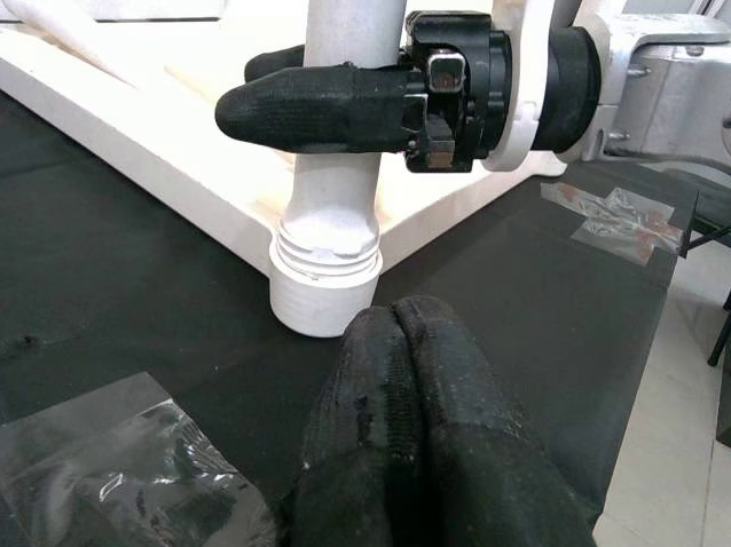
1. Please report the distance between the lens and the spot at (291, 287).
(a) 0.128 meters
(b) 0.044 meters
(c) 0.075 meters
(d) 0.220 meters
d
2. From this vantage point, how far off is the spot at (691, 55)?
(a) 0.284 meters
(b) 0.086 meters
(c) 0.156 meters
c
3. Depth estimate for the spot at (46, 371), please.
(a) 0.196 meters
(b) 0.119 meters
a
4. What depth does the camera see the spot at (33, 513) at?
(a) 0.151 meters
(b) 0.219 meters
a
